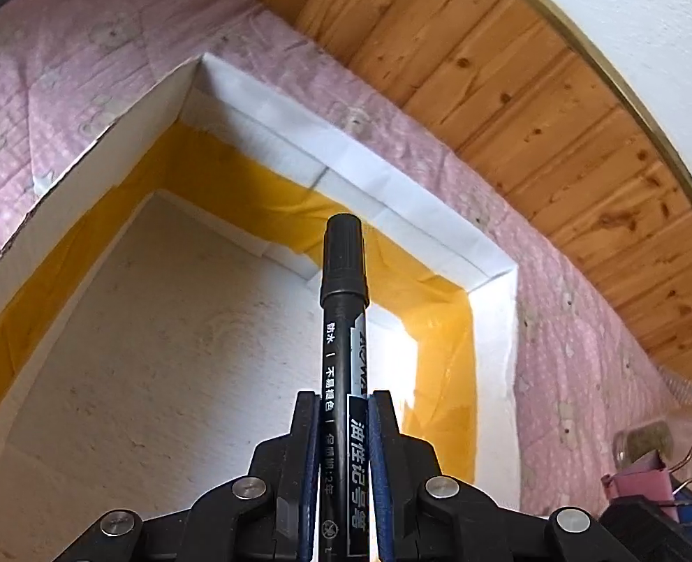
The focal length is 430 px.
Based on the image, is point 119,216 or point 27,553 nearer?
point 27,553

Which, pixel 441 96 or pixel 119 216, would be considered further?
pixel 441 96

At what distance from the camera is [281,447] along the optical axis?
0.096 meters

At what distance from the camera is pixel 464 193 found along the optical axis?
0.490 meters

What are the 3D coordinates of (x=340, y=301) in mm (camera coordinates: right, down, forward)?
(-2, 6, 133)

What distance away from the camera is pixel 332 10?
45.4 cm

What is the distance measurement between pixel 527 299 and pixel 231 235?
342 millimetres

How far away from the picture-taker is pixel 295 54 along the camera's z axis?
44.5cm

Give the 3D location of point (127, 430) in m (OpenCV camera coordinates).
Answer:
(-0.117, 0.080, 0.201)

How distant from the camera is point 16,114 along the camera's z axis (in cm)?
23.7

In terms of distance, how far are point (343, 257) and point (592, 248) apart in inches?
21.32

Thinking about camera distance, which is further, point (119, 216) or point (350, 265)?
point (119, 216)

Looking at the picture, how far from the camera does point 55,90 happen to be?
264 mm

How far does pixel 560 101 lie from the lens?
0.434 metres

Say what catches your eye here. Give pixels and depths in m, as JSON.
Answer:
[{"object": "black marker", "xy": [342, 361], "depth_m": 0.122}]

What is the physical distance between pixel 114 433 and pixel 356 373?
157 millimetres

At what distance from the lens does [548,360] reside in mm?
439

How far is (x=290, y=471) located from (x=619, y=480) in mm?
89
